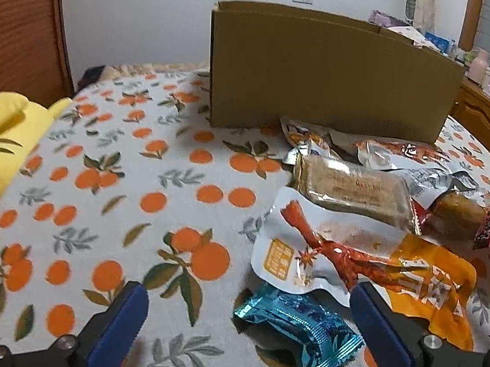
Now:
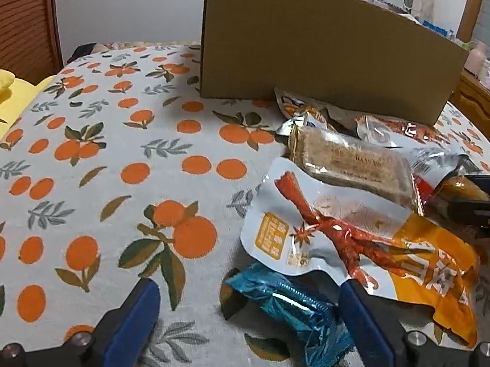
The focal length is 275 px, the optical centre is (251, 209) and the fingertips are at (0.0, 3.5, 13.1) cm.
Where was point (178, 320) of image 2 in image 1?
[196, 335]
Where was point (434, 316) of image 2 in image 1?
[430, 328]
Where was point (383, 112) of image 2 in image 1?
[384, 133]
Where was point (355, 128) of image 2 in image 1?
[356, 153]
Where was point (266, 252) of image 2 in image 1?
[274, 274]
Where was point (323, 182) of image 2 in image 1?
[326, 208]
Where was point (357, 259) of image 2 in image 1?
[356, 278]
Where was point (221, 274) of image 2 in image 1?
[234, 294]
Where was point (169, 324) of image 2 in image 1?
[188, 338]
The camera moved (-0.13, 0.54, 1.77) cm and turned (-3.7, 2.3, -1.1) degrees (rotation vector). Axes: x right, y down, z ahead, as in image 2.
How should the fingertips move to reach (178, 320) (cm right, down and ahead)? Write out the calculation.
In image 1: (196, 335)
Lens distortion: too large to triangulate
Depth by eye ≈ 11.5 cm
Right of the camera ≈ -3.3 cm
Down from the camera ≈ 5.1 cm
Offset = (right, down, depth) - fingertips = (-3.3, 5.1, 11.5) - (0.0, 3.5, 13.1) = (-3.3, 1.6, -1.6) cm
Between the fingers? maybe
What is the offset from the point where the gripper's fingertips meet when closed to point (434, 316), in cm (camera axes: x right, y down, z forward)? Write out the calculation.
In image 1: (430, 328)
Lens distortion: significant, but it mostly cancels in the depth
With the camera's turn undone = (430, 328) rotated by (3.7, -2.3, 1.1) degrees = (408, 308)
Disparity in x = 408 - 434 = -26 px
Pixels from centre = 408 - 251 = 157 px
Depth = (focal length * move right - pixels from centre * move ahead) / disparity = (275 * (-0.13) - 157 * 1.77) / (-26) = (-35.75 - 277.89) / (-26) = -313.64 / (-26) = 12.1 cm
Right of the camera ≈ 10.4 cm
Down from the camera ≈ 6.1 cm
Offset = (right, down, depth) - fingertips = (10.4, 6.1, 12.1) - (0.0, 3.5, 13.1) = (10.4, 2.6, -1.0) cm
Between the fingers? no
